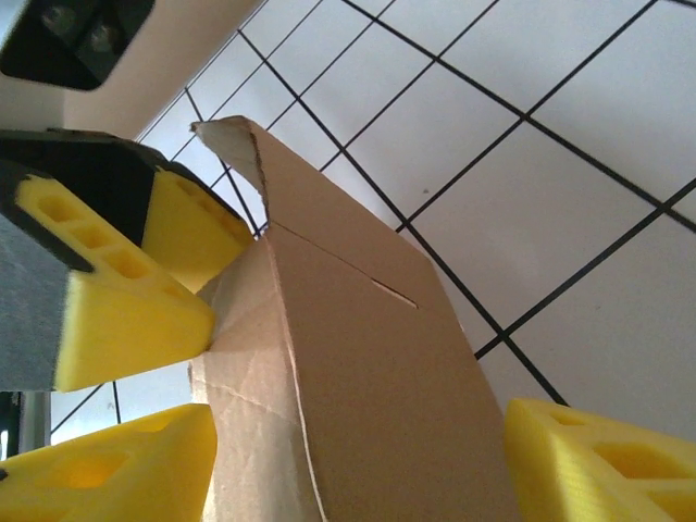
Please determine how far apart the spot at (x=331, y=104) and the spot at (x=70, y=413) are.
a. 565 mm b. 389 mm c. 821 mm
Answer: b
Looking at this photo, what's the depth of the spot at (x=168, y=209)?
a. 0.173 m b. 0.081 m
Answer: a
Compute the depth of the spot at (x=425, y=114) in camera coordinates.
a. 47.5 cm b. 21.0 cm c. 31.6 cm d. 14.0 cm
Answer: c
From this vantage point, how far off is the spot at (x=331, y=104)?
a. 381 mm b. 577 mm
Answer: a
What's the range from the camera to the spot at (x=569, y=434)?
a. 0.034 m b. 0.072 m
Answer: b
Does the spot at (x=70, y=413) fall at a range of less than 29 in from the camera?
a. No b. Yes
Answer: b
